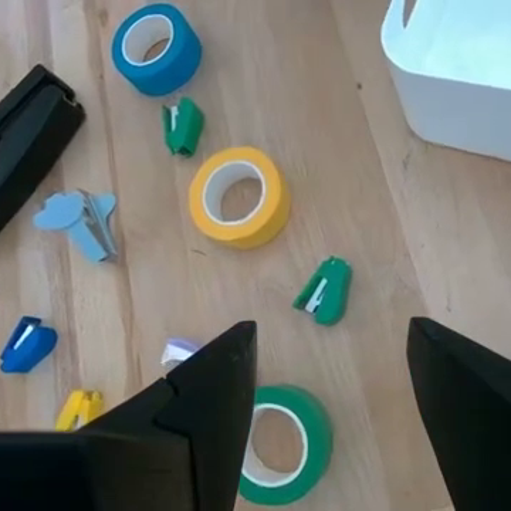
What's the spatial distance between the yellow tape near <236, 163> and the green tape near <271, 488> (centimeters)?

19.0 centimeters

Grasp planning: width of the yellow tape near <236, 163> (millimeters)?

64 millimeters

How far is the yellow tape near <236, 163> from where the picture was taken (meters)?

0.292 meters

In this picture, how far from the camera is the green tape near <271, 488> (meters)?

0.240 meters

